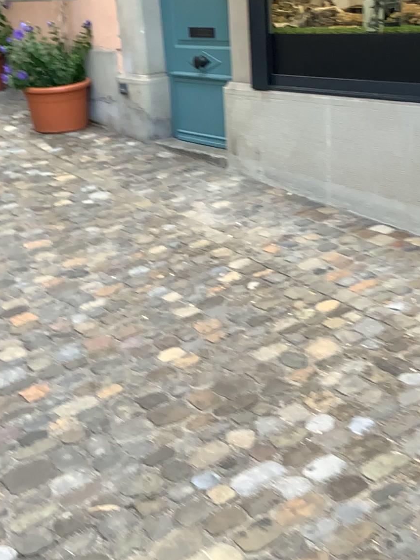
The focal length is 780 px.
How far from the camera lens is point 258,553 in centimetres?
196

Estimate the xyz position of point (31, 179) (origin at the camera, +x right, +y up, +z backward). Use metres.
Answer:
(-1.13, 0.63, -4.93)

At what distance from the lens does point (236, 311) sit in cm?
315

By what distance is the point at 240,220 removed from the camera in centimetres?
410

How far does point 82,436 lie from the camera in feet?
8.06

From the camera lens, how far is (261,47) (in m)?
4.50

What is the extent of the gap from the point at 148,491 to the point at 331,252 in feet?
5.80

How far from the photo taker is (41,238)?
4.00 meters

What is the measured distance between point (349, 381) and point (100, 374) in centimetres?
87

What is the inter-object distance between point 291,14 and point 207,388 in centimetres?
258

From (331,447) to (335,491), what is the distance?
198 millimetres

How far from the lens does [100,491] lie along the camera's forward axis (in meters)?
2.22

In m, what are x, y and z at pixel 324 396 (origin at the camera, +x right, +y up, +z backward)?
(0.38, -0.38, -2.59)

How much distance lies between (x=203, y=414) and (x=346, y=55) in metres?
2.27

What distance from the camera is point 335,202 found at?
4180 millimetres

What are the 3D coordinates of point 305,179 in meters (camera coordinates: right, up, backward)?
(0.54, 0.56, -4.35)

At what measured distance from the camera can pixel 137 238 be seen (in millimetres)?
3930
